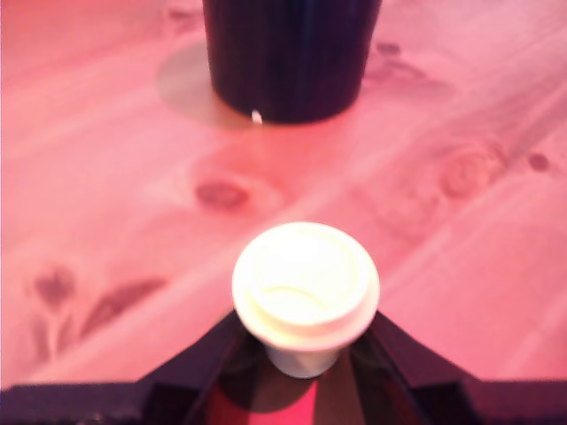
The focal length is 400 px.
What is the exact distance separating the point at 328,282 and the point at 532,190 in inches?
5.28

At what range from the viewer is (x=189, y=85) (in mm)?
210

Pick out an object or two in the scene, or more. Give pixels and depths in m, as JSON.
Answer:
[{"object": "beige coffee capsule", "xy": [306, 287], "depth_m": 0.096}]

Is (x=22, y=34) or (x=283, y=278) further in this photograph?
(x=22, y=34)

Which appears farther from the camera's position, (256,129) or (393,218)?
(256,129)

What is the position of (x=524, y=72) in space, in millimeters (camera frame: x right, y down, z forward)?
(143, -84, 240)

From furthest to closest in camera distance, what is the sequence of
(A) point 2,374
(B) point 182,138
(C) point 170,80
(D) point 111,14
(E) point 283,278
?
1. (D) point 111,14
2. (C) point 170,80
3. (B) point 182,138
4. (A) point 2,374
5. (E) point 283,278

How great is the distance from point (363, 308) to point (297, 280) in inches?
0.66

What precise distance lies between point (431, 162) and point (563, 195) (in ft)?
0.193

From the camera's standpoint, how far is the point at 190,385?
78 millimetres

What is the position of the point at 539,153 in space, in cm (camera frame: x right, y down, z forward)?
(12.4, -2.9, 19.6)

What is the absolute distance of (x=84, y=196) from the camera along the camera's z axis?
6.37 inches

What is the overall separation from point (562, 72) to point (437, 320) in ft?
0.644

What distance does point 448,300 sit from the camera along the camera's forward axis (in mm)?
146

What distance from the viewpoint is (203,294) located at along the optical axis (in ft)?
0.460

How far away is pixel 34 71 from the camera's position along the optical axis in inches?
8.17

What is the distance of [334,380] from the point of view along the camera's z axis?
126mm

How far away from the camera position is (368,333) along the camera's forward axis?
0.101m
